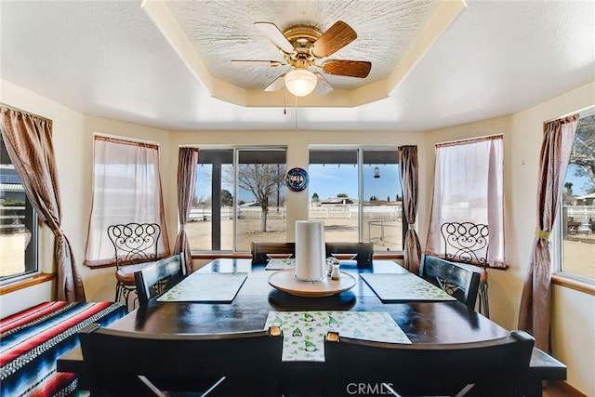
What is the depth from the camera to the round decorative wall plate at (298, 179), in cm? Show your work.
Edge pixels: (296, 167), (296, 192)
Physical size across the view ≈ 32.2 cm
Size in pixels = 192 - 167 = 25 px
Focal length ≈ 280 px
Depth = focal length · physical size / size in pixels = 280 · 32.2 / 25 = 360.6 cm
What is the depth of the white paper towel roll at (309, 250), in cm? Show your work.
Edge pixels: (310, 220), (309, 281)
Physical size across the view ≈ 34.5 cm
Size in pixels = √((310 - 309)² + (281 - 220)²) = 61 px
Depth = focal length · physical size / size in pixels = 280 · 34.5 / 61 = 158.4 cm
